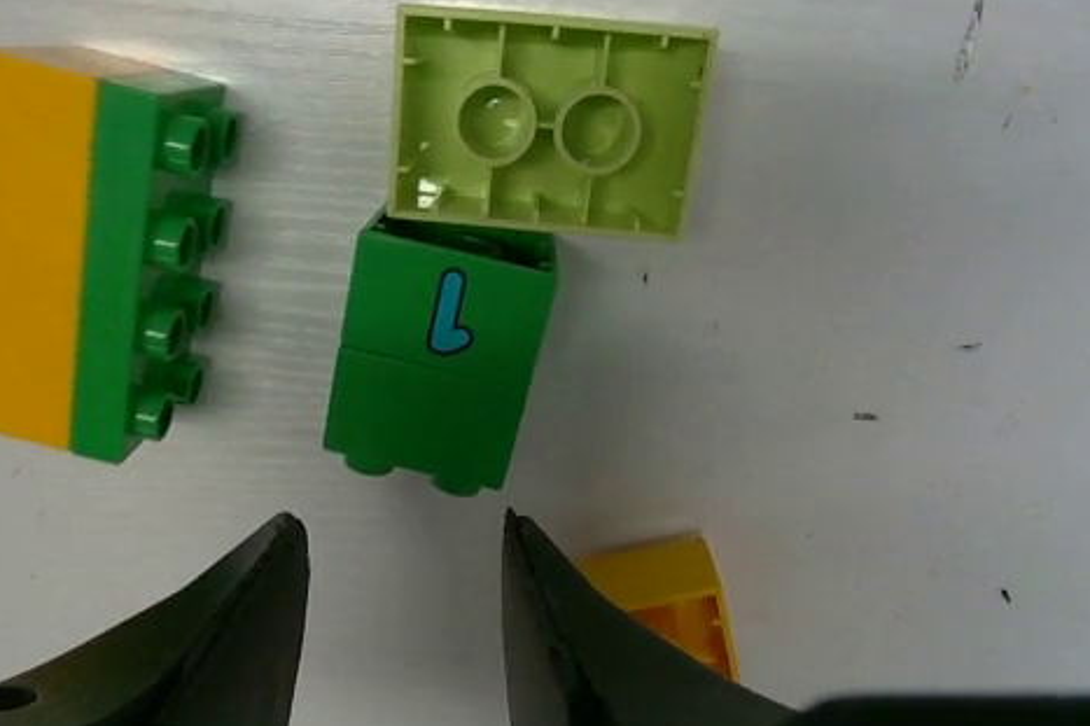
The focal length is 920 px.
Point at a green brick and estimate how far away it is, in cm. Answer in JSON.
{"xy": [537, 120], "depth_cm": 14.1}
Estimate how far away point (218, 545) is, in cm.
20.2
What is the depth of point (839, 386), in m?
0.17
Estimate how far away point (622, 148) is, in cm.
14.0
